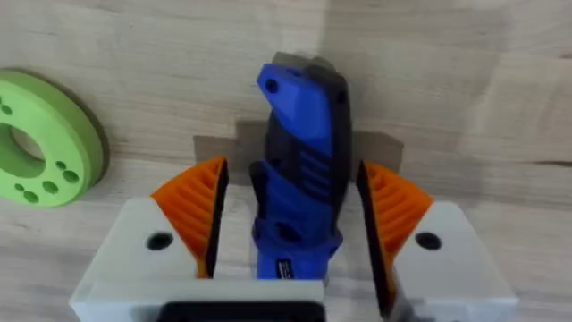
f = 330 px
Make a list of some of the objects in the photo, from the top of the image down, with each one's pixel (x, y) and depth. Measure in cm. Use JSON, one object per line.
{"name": "green plastic ring", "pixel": [71, 147], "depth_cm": 19.6}
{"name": "blue utility knife", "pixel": [300, 182], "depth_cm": 16.9}

